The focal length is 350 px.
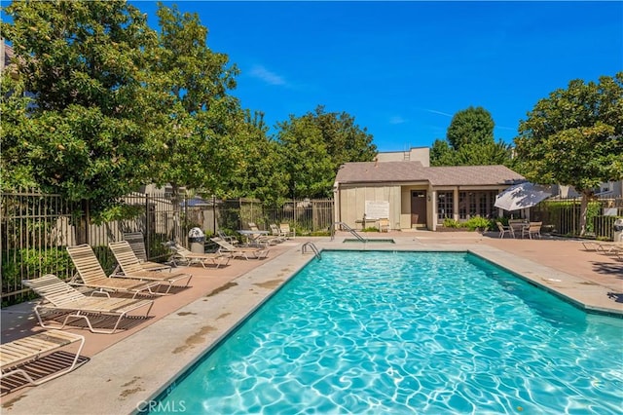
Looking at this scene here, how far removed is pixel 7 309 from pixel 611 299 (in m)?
12.0

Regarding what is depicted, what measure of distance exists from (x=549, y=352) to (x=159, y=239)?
11877 millimetres

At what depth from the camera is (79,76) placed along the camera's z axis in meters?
7.08

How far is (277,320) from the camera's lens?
726cm

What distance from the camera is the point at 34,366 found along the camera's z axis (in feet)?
13.8

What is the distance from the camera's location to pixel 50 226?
7895mm

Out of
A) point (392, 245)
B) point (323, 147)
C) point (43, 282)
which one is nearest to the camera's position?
point (43, 282)

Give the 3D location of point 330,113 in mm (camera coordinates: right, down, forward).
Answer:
(2414, -11946, 44625)

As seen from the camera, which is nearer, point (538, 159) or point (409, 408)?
point (409, 408)

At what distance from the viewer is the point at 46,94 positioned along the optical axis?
7613mm

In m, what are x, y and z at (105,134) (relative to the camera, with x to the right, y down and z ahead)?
(-4.17, -1.47, 7.11)

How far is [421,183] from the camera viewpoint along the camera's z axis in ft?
82.9

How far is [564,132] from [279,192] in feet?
51.1

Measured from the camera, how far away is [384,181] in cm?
2542

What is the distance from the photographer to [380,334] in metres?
6.57

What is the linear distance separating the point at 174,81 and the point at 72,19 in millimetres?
5285

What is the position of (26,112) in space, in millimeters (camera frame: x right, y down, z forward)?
(-5664, -1888, 6980)

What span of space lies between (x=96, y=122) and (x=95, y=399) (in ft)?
18.2

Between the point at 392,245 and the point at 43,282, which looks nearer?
the point at 43,282

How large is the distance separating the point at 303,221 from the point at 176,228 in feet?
37.2

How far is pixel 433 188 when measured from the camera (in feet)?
81.3

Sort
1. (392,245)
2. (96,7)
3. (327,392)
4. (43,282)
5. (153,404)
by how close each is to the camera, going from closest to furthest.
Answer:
(153,404), (327,392), (43,282), (96,7), (392,245)

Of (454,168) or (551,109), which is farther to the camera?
(454,168)
